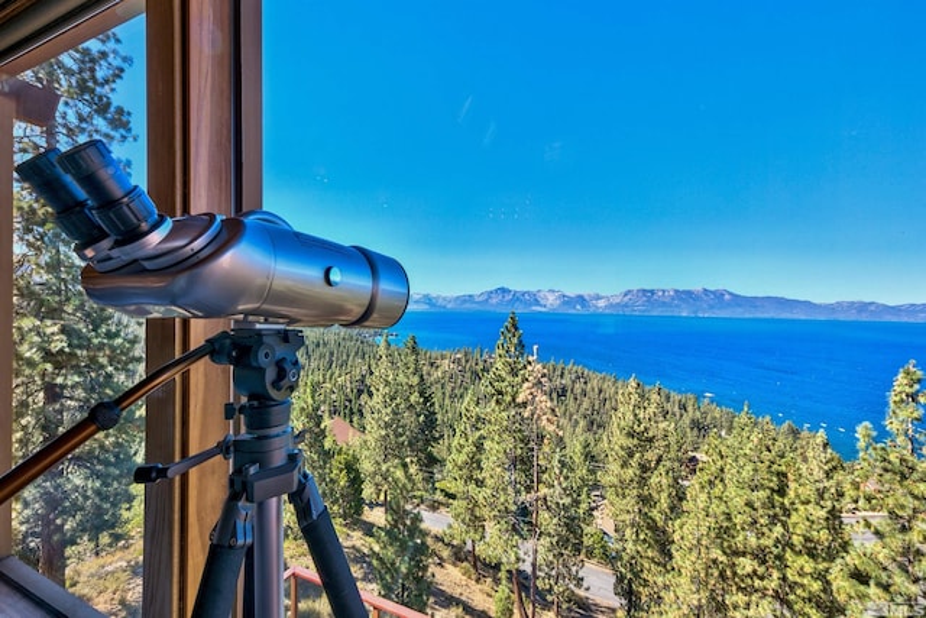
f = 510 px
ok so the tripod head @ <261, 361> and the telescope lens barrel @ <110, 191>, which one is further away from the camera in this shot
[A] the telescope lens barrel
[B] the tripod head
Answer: [B] the tripod head
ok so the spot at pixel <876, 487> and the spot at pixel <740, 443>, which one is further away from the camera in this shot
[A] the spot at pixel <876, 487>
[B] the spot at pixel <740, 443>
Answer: [B] the spot at pixel <740, 443>
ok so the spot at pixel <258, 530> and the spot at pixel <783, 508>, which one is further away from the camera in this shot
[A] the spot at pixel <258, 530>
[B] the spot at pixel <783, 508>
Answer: [B] the spot at pixel <783, 508>
